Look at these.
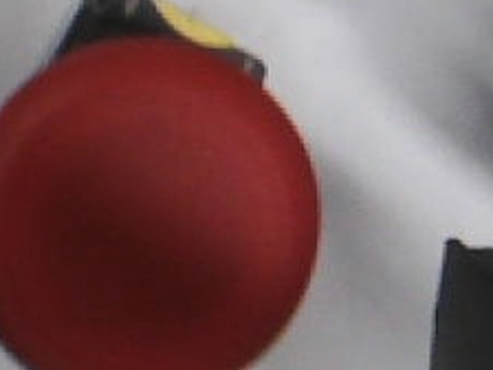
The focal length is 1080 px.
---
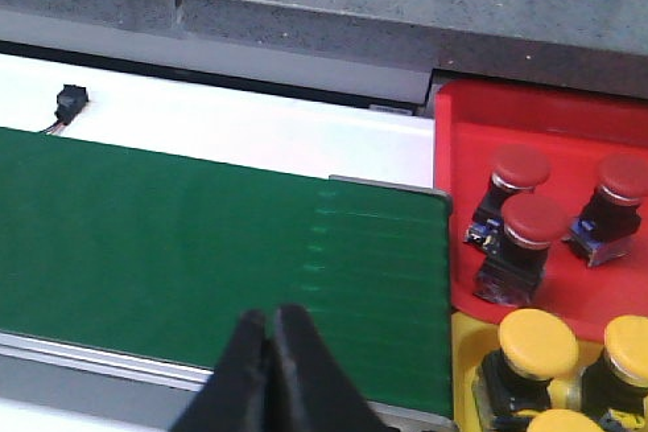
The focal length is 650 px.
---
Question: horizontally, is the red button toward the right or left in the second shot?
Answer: Right.

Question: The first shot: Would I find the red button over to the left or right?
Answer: Left.

